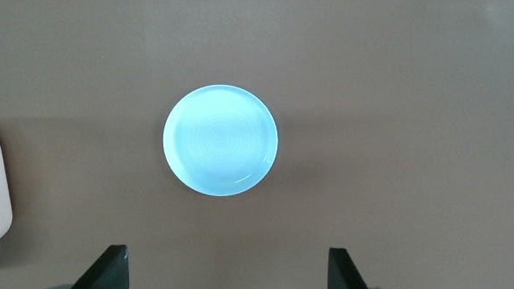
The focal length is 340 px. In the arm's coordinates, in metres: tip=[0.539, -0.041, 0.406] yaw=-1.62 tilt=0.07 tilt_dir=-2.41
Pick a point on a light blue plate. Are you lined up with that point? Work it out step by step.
Light blue plate: at (221, 130)
Where the gripper would land: (232, 126)
Gap right in the image ≈ -0.019 m
Gap up in the image ≈ -0.005 m
Image right, in the arm's axes = (cos(yaw), sin(yaw)) = (cos(-1.62), sin(-1.62)) = (-0.049, -0.999)
Image up, in the arm's axes = (-sin(yaw), cos(yaw)) = (0.999, -0.049)
Move = gap right * image right + gap up * image up = -0.019 * (-0.049, -0.999) + (-0.005) * (0.999, -0.049) = (-0.004, 0.019) m
New position = tip + move = (0.539, -0.041) + (-0.004, 0.019) = (0.535, -0.022) m
Distance to move = sqrt((-0.004)^2 + 0.019^2) = 0.019 m
Lined up (within 0.02 m)? 0.019 < 0.02, so yes
